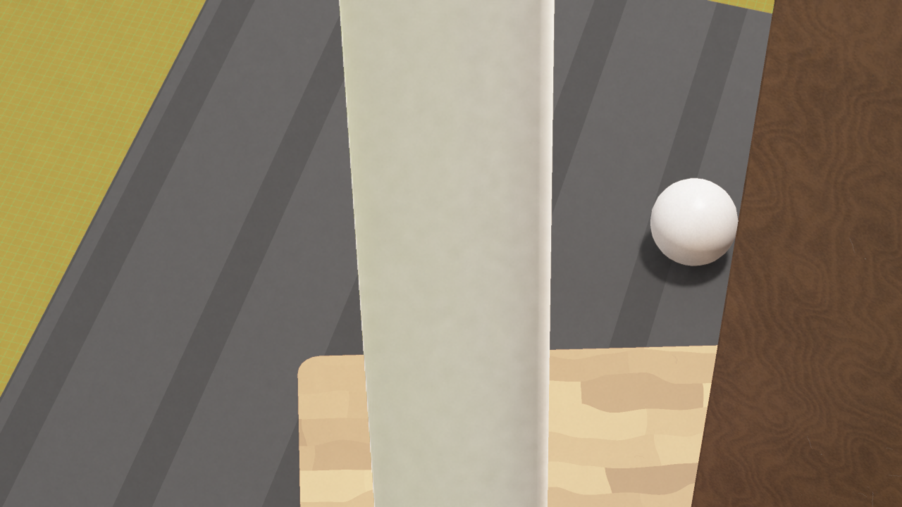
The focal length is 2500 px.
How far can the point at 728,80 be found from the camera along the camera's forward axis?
1.115 m

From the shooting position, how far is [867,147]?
24.40 inches

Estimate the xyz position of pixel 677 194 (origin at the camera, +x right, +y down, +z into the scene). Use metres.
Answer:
(0.092, -0.024, 1.020)

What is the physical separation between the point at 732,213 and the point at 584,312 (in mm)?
73

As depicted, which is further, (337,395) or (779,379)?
(337,395)

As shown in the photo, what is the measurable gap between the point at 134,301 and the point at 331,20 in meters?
0.186

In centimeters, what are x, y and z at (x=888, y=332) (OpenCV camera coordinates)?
(11.5, 2.1, 65.9)

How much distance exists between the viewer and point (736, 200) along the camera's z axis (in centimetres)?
106.6

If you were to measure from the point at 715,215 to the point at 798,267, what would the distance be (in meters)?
0.354

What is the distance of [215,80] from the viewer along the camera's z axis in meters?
1.106

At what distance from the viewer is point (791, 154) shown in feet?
2.089

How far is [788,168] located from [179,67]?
518 mm

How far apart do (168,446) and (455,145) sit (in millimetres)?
474

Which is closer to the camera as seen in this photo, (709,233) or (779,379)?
(779,379)

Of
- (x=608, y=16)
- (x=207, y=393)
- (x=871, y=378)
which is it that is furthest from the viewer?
(x=608, y=16)

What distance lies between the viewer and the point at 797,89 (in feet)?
2.035

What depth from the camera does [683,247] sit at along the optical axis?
3.343 feet

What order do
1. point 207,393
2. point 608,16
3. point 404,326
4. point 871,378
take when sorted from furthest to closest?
point 608,16
point 207,393
point 871,378
point 404,326

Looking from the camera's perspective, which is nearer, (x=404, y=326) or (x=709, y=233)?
(x=404, y=326)

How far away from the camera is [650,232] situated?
105.2cm

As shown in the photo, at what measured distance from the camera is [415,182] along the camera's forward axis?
0.530 m

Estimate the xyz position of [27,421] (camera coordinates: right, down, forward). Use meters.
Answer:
(-0.165, 0.066, 0.977)

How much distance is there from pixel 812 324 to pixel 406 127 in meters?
0.193
